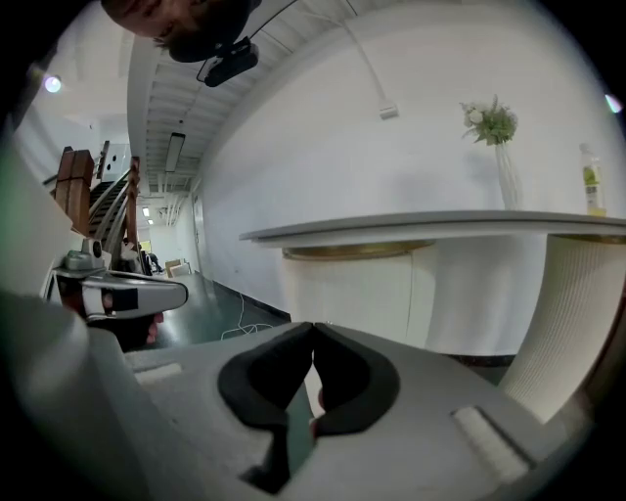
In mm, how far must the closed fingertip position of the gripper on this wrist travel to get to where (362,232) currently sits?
98

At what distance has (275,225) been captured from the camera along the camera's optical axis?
44.41 inches

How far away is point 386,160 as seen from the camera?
1.979 ft

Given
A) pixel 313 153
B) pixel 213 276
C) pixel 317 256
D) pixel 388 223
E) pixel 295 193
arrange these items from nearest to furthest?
pixel 388 223, pixel 317 256, pixel 313 153, pixel 295 193, pixel 213 276

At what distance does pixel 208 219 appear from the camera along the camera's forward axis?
7.011 feet

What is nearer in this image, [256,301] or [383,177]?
[383,177]

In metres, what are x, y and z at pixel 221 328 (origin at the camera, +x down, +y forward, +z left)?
(0.708, 1.159, 0.851)

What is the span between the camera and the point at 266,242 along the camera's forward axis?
0.203 metres

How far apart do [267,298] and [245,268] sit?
426mm

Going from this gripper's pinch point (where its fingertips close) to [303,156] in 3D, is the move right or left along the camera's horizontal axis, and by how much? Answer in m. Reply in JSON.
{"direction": "left", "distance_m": 0.058}

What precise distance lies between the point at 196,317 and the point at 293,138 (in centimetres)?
199.2

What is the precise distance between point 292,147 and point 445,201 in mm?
973

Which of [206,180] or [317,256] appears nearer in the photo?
[317,256]

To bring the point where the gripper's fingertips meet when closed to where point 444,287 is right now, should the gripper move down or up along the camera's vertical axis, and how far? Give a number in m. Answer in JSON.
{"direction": "down", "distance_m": 0.091}

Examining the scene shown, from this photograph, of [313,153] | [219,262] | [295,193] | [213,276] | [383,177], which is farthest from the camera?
[213,276]

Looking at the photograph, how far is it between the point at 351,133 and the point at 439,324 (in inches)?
40.93

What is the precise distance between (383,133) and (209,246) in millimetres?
2749

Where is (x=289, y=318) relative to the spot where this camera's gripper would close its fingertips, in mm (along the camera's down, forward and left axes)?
(519, 1098, 203)

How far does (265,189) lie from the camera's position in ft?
3.739

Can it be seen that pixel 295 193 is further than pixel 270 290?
No

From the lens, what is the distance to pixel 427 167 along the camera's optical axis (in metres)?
0.504

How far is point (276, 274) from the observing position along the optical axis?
1210mm

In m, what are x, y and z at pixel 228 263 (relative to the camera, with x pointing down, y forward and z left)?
(0.157, 1.815, 1.132)

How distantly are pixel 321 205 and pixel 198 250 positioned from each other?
11.365 ft

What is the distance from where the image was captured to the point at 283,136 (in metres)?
0.948

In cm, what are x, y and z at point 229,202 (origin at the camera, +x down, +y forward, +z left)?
(-59.0, 157.2, 99.5)

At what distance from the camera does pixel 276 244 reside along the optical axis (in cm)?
19.5
